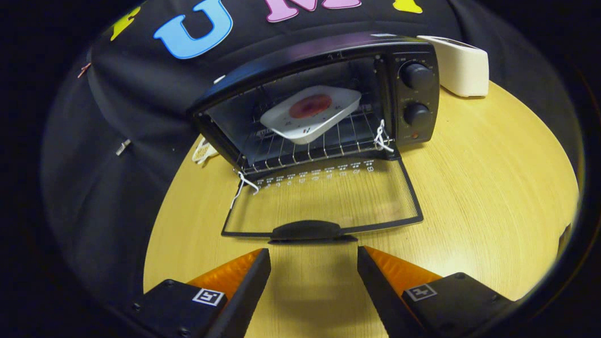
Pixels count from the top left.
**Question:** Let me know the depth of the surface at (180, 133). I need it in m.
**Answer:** I'd say 0.705 metres.

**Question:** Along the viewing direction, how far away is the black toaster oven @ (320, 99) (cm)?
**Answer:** Somewhere near 29.4 centimetres.

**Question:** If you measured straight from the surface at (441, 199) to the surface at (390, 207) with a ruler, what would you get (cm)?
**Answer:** My estimate is 7.6 centimetres.

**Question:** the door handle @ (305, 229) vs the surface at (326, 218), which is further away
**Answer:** The surface at (326, 218) is the farther one.

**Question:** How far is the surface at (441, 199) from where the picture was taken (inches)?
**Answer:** Looks like 7.6 inches.

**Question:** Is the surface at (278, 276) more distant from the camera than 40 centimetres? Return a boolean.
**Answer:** False

